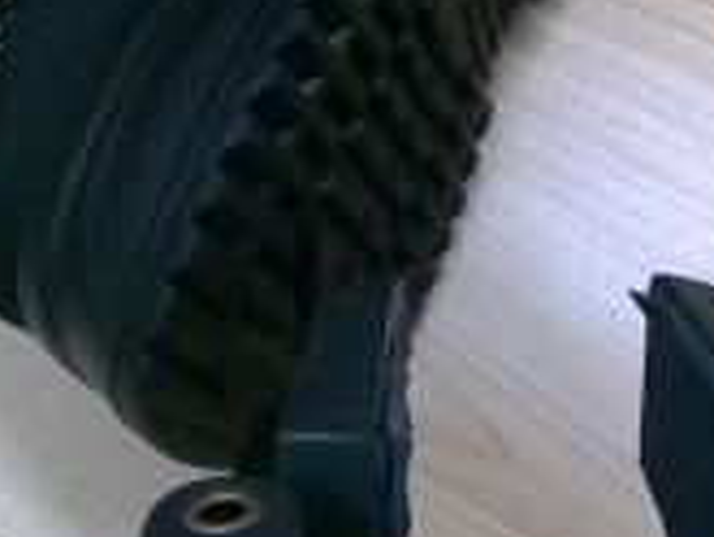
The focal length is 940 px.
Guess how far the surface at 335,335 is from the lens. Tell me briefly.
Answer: Looks like 92 mm.
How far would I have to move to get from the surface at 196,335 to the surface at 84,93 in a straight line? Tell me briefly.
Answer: About 46 mm.
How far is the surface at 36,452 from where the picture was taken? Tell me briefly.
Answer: Estimated at 211 mm.
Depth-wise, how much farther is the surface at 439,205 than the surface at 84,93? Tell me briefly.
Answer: Around 42 mm, I think.
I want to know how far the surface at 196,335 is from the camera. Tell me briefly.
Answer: About 146 mm from the camera.
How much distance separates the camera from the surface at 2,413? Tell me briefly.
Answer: 215 mm.
